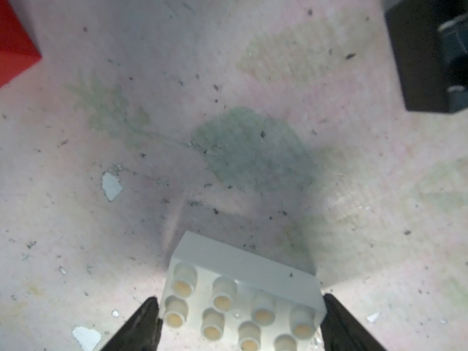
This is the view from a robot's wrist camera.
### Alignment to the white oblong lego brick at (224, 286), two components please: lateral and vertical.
Jog 0.5 cm to the left and 1.6 cm up.

